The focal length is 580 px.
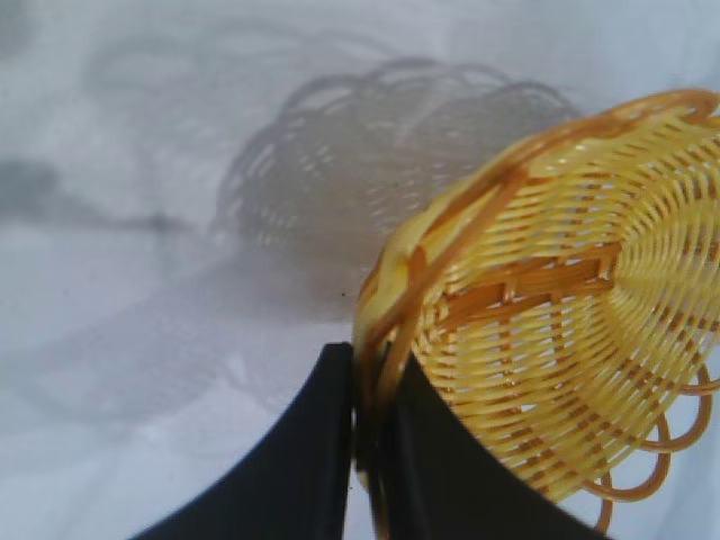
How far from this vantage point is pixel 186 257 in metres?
0.166

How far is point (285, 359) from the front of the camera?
19.1 cm

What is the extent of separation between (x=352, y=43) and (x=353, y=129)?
26 mm

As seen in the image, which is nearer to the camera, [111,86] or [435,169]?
[111,86]

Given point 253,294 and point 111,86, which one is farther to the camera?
point 253,294

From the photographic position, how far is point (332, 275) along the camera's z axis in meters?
0.195

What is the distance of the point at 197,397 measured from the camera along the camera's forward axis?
0.581ft

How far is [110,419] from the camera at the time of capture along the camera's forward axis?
0.536ft

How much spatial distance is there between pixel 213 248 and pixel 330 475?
4.23 inches

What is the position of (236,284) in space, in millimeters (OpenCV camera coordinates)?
(-40, 9, 176)

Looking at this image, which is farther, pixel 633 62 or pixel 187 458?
pixel 633 62

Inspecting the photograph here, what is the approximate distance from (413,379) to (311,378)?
0.018 meters

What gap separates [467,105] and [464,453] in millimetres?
156

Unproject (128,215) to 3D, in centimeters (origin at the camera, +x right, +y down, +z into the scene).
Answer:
(-6.3, -1.1, 15.5)

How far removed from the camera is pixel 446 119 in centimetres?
20.7

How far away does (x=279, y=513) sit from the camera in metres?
0.065

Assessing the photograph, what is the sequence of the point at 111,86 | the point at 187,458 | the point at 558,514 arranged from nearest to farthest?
the point at 558,514 → the point at 111,86 → the point at 187,458

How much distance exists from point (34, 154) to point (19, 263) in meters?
0.027

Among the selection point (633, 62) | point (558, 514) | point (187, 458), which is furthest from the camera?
point (633, 62)

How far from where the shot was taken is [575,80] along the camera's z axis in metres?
0.238

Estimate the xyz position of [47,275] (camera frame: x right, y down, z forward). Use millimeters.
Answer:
(-80, 5, 147)

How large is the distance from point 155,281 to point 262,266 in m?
0.032

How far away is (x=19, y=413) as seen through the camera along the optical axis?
15.0cm
